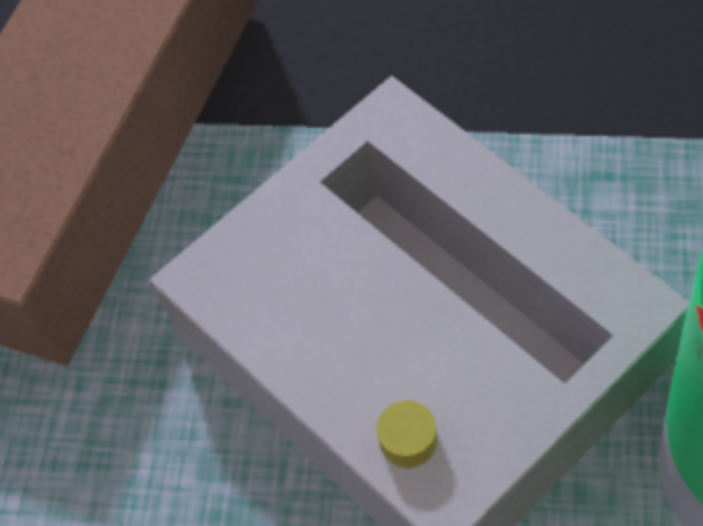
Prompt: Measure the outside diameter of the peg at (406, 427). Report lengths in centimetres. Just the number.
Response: 1.3

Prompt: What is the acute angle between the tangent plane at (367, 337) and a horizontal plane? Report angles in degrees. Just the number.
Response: 0

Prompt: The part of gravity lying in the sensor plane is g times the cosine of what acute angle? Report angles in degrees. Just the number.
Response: 59

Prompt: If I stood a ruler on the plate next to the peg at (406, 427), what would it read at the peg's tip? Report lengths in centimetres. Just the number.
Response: 0.7

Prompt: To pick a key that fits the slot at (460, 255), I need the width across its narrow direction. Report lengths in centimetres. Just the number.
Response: 1.7

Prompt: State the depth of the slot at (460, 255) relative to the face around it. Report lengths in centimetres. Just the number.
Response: 2.4

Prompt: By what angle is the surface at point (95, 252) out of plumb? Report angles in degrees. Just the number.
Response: 0

